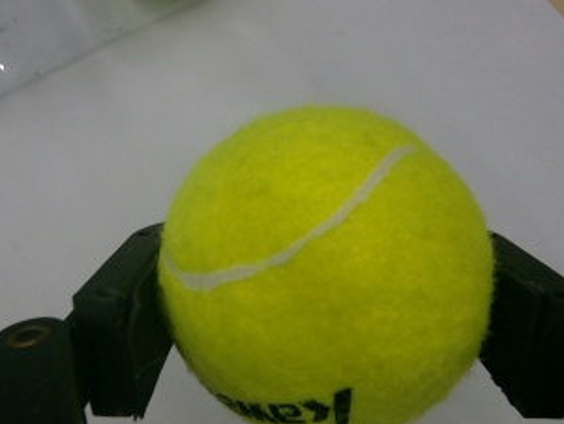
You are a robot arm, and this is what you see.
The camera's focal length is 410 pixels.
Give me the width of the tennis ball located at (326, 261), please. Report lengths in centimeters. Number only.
5.9

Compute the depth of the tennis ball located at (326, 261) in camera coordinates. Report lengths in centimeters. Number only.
6.0

